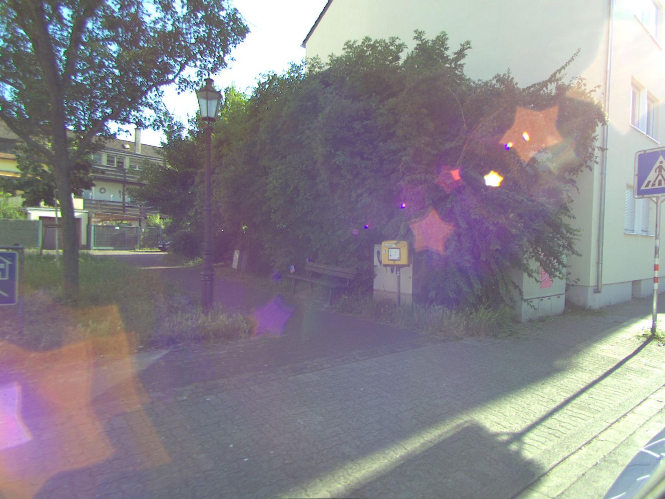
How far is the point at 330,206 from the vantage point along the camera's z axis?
30.8 feet

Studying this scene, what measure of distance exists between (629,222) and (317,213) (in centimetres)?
867

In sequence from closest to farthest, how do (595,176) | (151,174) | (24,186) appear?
1. (595,176)
2. (24,186)
3. (151,174)

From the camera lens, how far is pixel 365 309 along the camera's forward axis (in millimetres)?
8182

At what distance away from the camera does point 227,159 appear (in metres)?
12.6

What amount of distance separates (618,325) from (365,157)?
5.63 meters

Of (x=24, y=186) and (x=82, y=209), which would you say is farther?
(x=82, y=209)

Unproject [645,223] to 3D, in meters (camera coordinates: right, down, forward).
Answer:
(9.10, -0.75, 12.23)

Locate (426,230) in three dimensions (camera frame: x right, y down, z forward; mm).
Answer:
(1618, -318, 7142)

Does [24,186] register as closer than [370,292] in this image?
No

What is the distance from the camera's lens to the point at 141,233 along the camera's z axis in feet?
96.6

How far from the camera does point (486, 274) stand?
744 centimetres

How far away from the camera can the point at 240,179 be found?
39.3ft

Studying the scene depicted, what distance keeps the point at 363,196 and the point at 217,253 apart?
912cm

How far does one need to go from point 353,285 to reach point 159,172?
11430 mm

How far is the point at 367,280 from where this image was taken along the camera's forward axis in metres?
9.37

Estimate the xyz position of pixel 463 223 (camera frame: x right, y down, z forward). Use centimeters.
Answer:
(214, -41, 680)

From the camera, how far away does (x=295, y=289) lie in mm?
11260

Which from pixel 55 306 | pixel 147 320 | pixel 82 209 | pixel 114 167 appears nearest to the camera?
pixel 147 320

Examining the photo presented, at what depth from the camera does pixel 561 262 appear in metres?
8.70

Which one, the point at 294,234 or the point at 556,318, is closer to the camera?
the point at 556,318

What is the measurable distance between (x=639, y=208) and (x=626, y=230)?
66.2 inches

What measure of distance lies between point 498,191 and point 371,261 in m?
3.43
